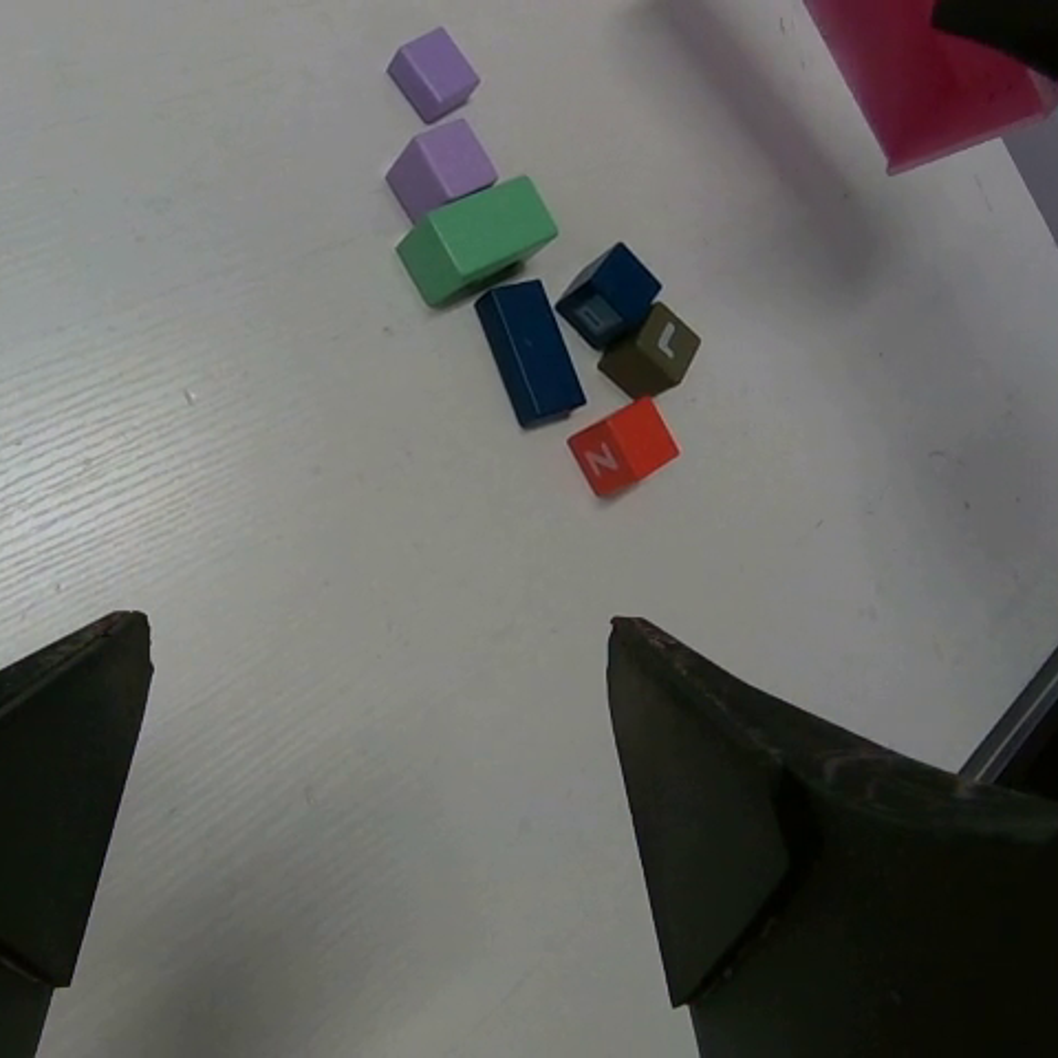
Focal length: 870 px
Question: Please tell me how long the green notched block at (468, 241) is. Reply in plain English.
Answer: It measures roughly 0.066 meters.

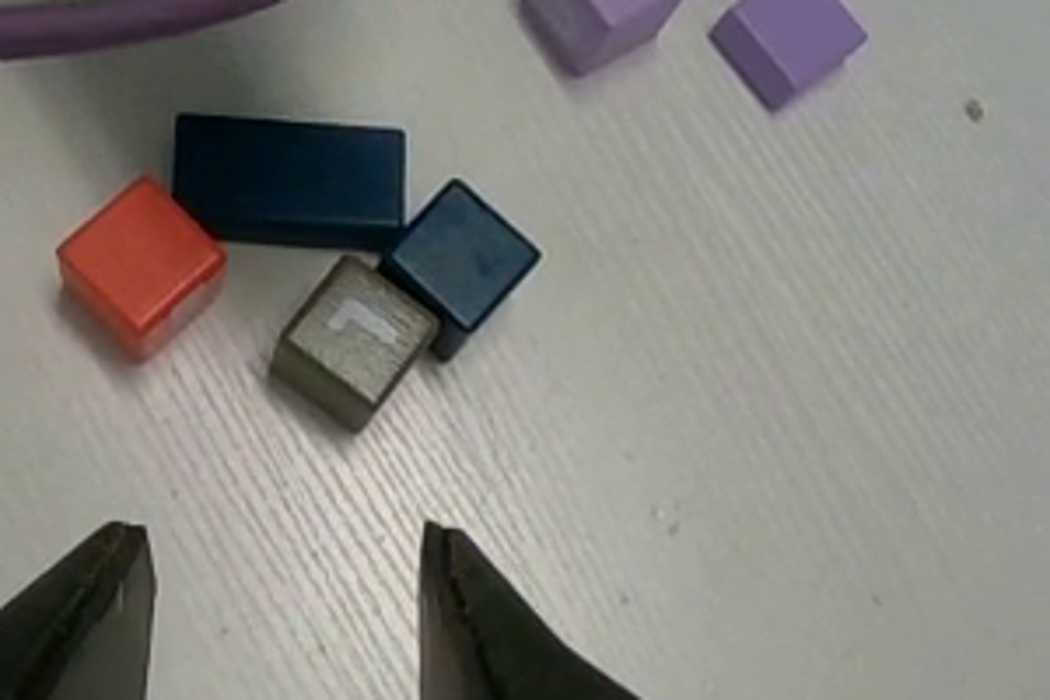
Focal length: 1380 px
Question: Please tell me how long the blue brick at (257, 180) is. Reply in plain English.
Answer: It measures roughly 0.060 meters.

